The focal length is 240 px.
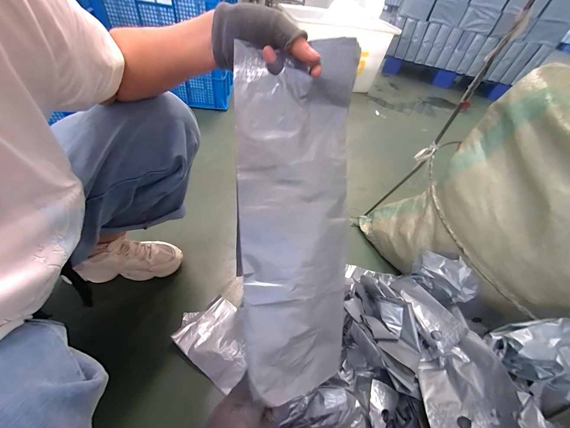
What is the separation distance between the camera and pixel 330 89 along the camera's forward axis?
11.30 inches

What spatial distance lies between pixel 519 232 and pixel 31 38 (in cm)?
72.6

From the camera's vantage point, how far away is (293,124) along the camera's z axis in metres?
0.289

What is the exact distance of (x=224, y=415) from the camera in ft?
1.006

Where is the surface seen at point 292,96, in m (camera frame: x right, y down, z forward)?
(0.009, -0.138, 0.284)

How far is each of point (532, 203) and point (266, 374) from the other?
1.804 ft

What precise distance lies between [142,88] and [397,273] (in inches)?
30.31

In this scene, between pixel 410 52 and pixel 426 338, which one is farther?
pixel 410 52

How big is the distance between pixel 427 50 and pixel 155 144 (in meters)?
2.532

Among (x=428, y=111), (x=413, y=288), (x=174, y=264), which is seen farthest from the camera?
(x=428, y=111)

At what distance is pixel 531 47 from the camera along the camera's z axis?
1857mm

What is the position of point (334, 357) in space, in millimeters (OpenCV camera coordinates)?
(70, 203, 343)

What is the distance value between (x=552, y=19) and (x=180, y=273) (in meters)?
2.804

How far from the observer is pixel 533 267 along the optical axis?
444mm

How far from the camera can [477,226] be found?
1.699 ft

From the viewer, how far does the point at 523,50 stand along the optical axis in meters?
1.895

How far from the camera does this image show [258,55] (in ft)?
0.923

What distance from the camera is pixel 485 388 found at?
14.85 inches

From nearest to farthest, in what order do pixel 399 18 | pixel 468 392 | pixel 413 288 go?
pixel 468 392 < pixel 413 288 < pixel 399 18

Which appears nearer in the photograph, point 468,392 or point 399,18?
point 468,392

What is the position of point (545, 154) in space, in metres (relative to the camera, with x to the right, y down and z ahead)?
(0.489, -0.112, 0.455)

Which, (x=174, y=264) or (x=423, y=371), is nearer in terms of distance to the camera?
(x=423, y=371)

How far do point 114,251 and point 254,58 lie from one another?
21.17 inches
